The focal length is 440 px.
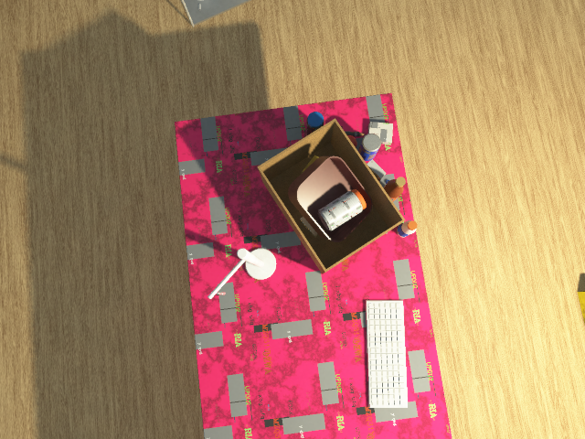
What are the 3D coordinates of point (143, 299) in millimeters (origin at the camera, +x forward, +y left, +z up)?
(2350, 791, -424)

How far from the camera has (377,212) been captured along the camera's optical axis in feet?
5.30

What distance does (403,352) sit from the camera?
1.53m

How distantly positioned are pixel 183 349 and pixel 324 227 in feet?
4.02

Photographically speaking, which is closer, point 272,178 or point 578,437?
point 272,178

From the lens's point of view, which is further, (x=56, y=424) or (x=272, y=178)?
(x=56, y=424)

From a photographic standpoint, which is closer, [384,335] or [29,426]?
[384,335]

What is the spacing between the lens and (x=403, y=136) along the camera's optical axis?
8.050ft

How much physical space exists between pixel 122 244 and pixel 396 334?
1.56 m

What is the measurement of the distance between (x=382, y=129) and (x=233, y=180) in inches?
22.95

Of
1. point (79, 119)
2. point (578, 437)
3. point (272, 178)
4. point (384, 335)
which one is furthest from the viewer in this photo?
point (79, 119)

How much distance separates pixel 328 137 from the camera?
5.190 feet

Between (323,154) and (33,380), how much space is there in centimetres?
192.2

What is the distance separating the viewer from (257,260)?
1.34 metres

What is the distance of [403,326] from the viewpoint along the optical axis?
5.060 feet

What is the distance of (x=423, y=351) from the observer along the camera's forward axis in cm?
154.1

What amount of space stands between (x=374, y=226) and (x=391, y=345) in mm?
419

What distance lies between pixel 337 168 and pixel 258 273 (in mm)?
464

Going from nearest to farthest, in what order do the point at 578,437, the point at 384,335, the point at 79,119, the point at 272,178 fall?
the point at 384,335
the point at 272,178
the point at 578,437
the point at 79,119

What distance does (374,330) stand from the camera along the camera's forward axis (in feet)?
5.06

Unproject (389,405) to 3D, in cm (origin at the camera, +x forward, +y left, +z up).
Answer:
(150.4, -33.0, -63.0)

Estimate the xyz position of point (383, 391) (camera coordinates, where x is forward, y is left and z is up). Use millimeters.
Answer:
(1508, -309, -586)

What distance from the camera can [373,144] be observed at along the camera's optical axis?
1531 millimetres
